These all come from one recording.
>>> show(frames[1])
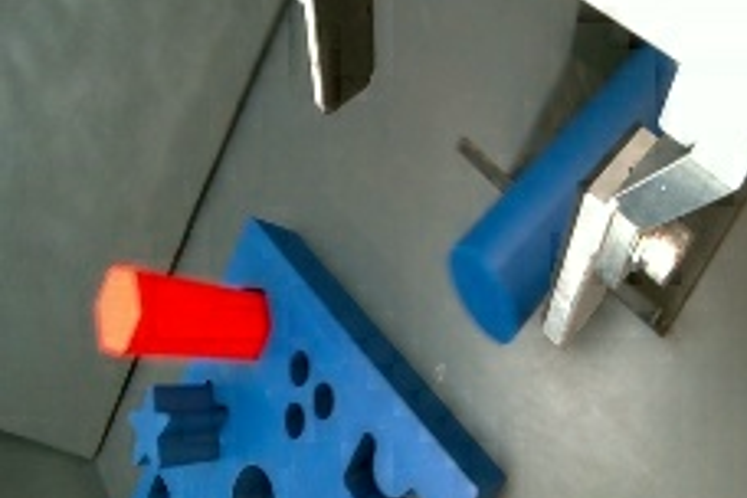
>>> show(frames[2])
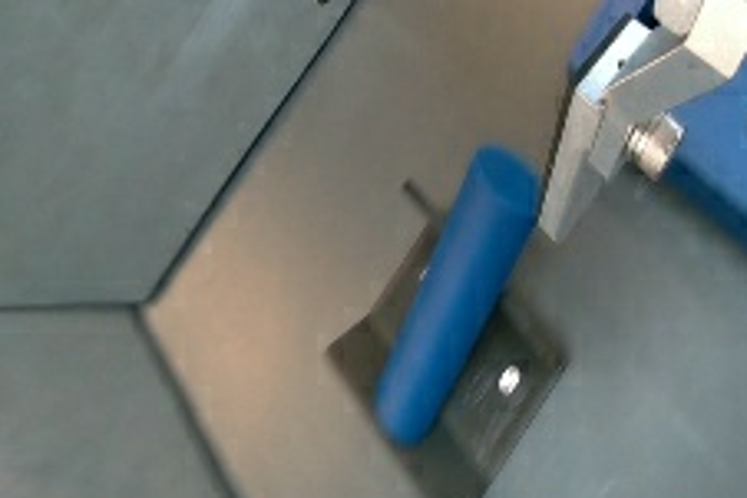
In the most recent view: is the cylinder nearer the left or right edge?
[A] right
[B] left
[A] right
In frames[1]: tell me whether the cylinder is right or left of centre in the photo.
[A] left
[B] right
[A] left
